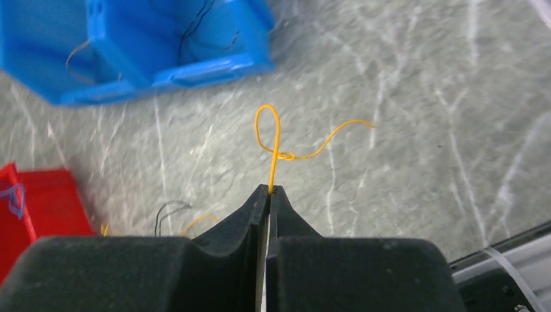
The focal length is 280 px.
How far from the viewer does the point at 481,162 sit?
274 mm

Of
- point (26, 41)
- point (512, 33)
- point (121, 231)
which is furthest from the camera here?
point (121, 231)

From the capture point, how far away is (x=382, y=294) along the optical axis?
0.029m

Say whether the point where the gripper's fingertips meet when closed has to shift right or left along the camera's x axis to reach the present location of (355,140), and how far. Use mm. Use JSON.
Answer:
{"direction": "right", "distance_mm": 88}

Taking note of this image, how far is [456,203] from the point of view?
0.280m

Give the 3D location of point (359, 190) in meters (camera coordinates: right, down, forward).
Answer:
(0.086, 0.039, 0.308)

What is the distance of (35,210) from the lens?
14.32 inches

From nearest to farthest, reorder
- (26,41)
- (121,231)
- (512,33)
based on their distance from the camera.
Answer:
(512,33) < (26,41) < (121,231)

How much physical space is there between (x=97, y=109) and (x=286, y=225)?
0.443 metres

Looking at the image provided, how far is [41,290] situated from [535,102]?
0.356m

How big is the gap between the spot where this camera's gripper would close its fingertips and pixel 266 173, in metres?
0.192

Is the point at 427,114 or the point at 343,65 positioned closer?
the point at 427,114

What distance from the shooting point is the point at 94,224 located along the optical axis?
42.4 cm

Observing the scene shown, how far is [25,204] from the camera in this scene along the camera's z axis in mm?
357

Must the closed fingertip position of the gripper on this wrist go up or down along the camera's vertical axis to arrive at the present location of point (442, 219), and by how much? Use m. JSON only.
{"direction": "down", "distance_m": 0.047}

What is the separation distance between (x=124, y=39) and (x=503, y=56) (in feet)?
1.243

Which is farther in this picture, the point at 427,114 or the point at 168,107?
the point at 168,107

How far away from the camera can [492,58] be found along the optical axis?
27.1 cm

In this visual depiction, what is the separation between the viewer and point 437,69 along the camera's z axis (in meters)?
0.285

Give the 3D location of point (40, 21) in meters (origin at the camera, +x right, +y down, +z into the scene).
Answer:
(-0.306, -0.170, 0.356)

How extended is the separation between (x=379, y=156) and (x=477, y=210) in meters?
0.106

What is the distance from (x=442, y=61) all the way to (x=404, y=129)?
0.077 meters

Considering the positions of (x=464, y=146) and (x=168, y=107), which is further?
(x=168, y=107)

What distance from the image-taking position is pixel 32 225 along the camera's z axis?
0.352m

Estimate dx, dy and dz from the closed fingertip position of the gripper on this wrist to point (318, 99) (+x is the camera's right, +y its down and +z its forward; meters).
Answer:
(0.049, -0.081, 0.172)

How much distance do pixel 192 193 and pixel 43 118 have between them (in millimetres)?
304

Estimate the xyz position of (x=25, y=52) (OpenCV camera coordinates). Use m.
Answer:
(-0.308, -0.123, 0.337)
